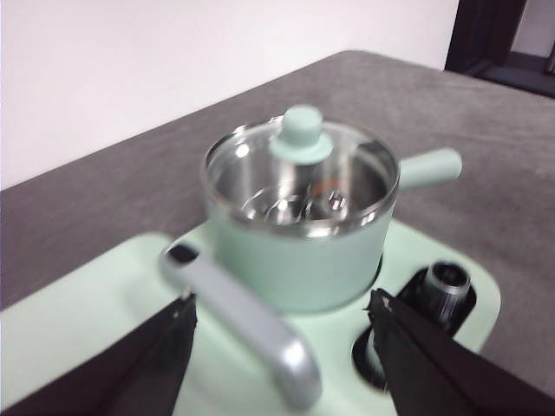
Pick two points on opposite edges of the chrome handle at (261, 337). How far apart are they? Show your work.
Actual size ≈ 13.9 cm
Edges: (171, 244), (319, 396)
Size in pixels = sqrt((319 - 171)^2 + (396 - 244)^2) = 212 px
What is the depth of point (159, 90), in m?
0.656
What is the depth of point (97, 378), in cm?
7.7
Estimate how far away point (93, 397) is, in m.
0.071
